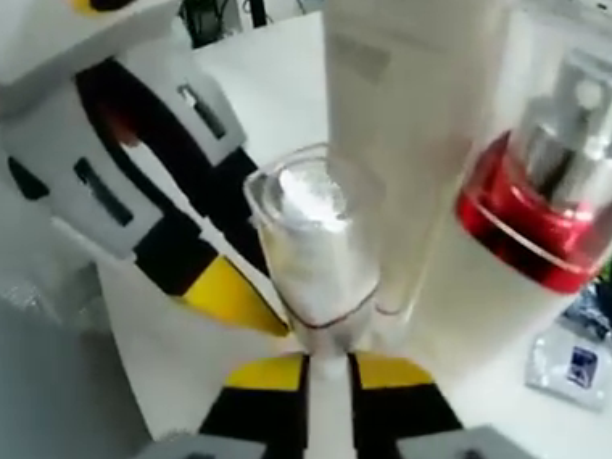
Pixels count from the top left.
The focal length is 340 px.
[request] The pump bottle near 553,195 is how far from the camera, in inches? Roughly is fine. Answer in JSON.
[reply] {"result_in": 2}
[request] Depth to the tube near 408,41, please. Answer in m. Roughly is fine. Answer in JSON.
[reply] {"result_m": 0.06}
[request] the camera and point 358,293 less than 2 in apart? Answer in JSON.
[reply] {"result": false}
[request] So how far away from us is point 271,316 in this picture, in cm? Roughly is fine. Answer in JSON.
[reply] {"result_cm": 13}
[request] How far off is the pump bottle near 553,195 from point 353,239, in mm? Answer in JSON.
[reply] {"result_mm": 44}
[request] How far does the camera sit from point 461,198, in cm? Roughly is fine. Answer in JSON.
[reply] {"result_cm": 7}
